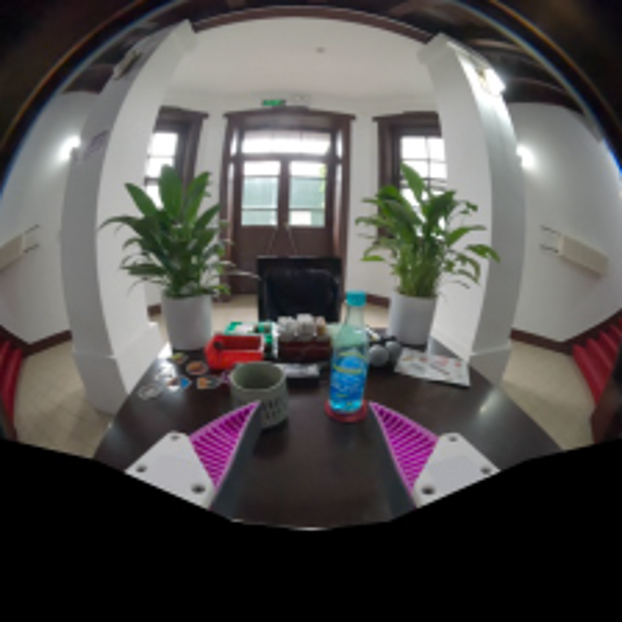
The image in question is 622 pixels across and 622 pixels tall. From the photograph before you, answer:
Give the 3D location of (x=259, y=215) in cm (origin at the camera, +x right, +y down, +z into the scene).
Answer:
(-98.1, -175.4, 420.1)

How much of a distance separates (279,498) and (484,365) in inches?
57.35

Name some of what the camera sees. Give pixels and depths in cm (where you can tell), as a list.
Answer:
- dark worktop (312,473): 30.5 cm
- blue-labelled bottle (348,370): 39.2 cm
- cup (259,395)

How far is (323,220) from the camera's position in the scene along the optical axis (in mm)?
4372

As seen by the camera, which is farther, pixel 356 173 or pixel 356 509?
pixel 356 173

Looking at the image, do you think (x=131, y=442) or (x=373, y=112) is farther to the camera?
(x=373, y=112)

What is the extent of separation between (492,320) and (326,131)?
4357 mm

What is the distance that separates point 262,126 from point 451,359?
4.838 meters

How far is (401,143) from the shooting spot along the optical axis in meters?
3.458

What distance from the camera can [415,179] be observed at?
2.174 ft

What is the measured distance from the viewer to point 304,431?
39.3cm

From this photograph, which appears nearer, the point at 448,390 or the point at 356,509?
the point at 356,509

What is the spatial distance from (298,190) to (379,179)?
4.906 feet

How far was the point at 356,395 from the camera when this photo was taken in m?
0.411

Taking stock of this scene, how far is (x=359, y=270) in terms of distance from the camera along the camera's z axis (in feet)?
14.607

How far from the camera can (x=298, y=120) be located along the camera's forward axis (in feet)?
11.101

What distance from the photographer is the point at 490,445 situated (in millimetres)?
299

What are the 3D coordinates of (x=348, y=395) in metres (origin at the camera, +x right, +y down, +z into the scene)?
(0.064, 0.152, 0.408)
